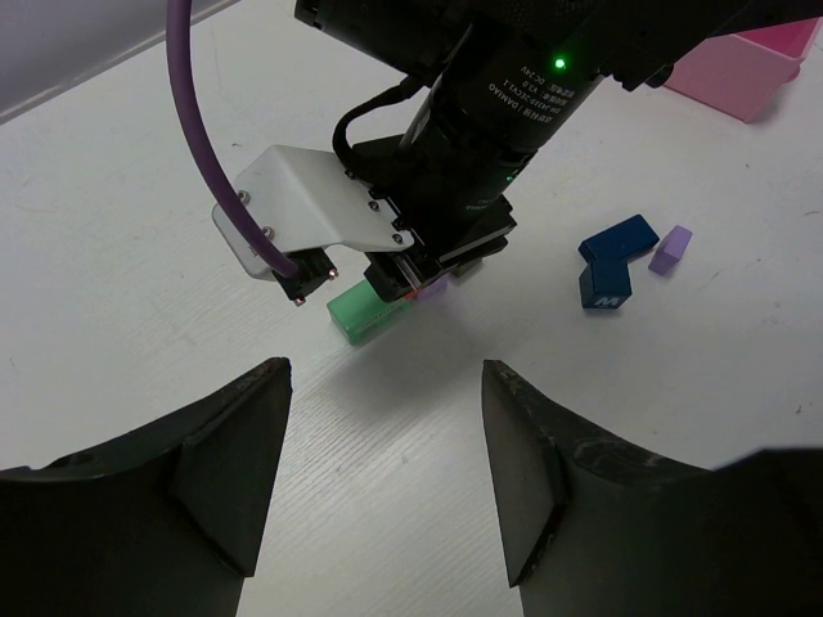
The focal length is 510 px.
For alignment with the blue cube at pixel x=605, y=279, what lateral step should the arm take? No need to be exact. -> Just about 6 in to the right.
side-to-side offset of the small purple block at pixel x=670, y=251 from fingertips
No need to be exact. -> Probably 9 in to the right.
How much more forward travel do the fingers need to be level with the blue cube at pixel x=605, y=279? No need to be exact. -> 7 in from the fingertips.
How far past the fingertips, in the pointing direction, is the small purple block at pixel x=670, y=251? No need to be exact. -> Approx. 8 in.
